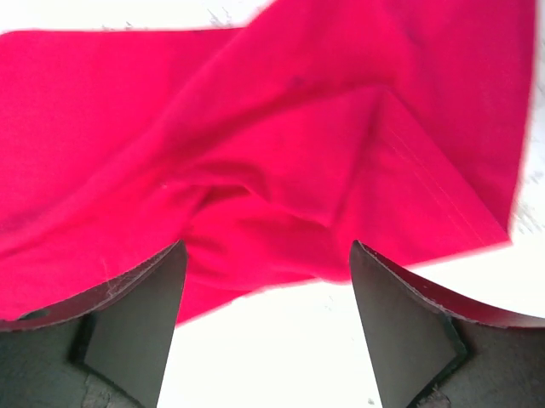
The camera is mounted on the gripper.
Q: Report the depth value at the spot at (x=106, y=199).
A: 0.264 m
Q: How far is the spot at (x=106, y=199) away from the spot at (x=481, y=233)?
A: 0.274 m
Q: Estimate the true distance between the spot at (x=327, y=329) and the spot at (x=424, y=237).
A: 0.100 m
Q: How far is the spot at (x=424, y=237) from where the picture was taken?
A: 0.226 m
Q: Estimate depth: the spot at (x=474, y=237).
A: 0.218 m
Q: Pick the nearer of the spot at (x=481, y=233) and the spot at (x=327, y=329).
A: The spot at (x=481, y=233)
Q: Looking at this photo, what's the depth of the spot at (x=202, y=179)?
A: 0.229 m
